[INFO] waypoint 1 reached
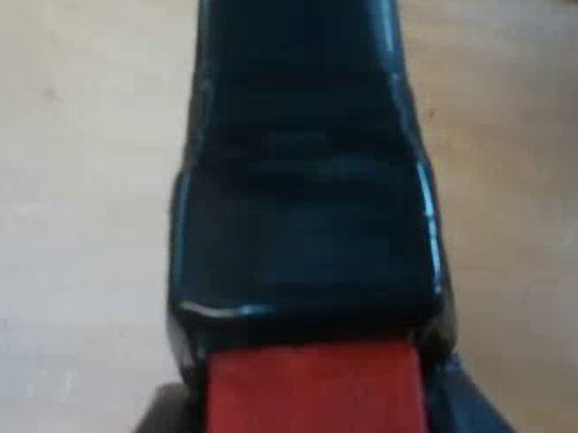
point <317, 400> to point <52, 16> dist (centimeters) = 20.7
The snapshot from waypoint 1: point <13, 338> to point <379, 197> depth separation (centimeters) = 16.7
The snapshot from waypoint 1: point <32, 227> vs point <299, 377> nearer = point <299, 377>
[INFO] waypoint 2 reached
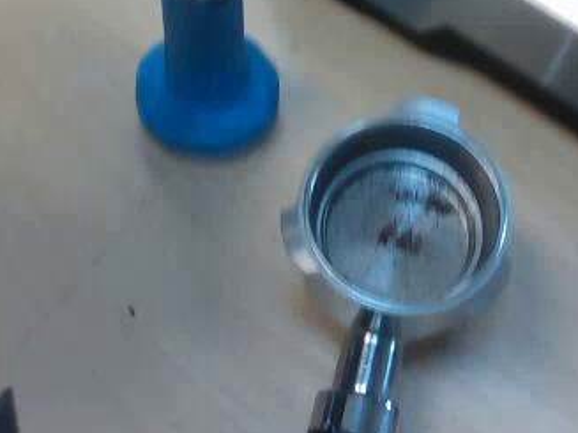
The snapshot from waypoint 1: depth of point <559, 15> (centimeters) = 27.2
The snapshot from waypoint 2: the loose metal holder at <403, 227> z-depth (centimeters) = 31.9
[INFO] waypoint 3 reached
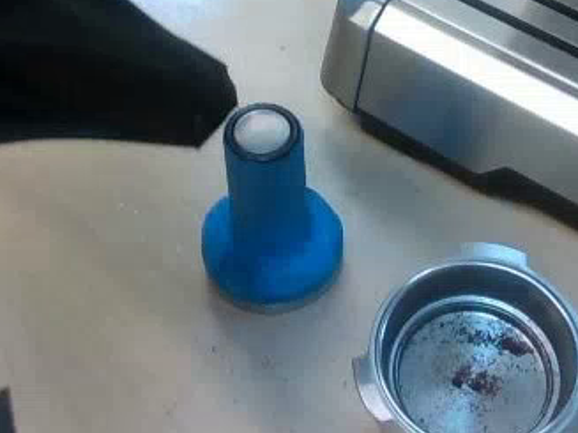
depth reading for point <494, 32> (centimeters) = 37.7
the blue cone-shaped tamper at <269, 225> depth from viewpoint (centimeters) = 35.9
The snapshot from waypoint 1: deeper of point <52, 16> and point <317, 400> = point <52, 16>
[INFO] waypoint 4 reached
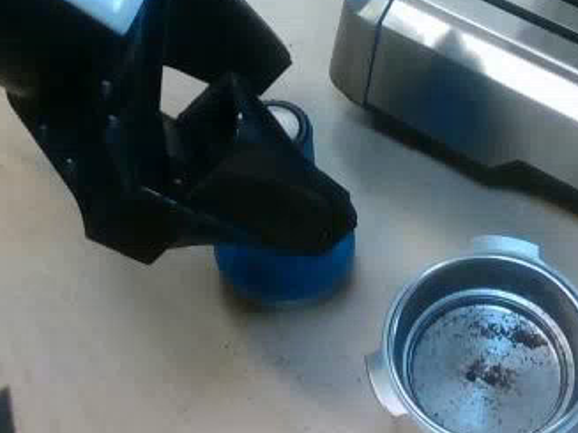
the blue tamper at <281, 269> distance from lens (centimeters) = 36.0
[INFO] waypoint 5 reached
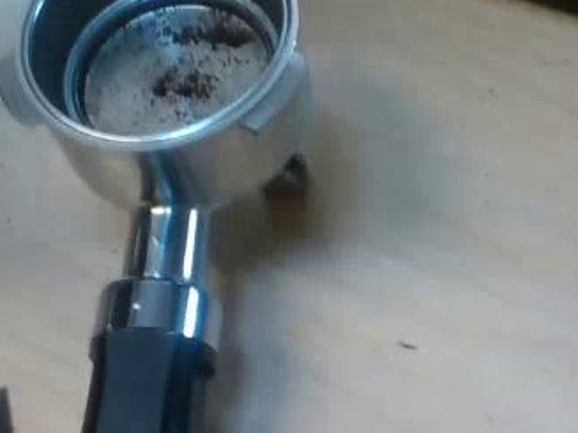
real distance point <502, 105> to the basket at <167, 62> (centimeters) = 9.2
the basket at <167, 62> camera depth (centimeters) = 24.3
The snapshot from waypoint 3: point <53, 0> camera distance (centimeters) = 20.9
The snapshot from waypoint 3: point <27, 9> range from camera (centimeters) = 20.6
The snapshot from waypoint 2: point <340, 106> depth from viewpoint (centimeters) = 39.2
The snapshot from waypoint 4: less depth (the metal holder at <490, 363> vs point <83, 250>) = metal holder at <490, 363>
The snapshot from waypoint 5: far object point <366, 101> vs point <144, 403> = point <366, 101>
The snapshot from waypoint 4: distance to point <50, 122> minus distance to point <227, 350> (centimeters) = -8.1
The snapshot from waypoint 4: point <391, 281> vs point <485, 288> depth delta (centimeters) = 6.6
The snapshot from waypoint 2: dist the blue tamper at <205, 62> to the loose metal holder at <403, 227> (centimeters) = 8.6
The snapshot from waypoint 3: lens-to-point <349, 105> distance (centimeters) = 41.0
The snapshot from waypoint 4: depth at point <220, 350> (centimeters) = 37.1
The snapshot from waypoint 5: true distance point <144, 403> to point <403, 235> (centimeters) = 8.4
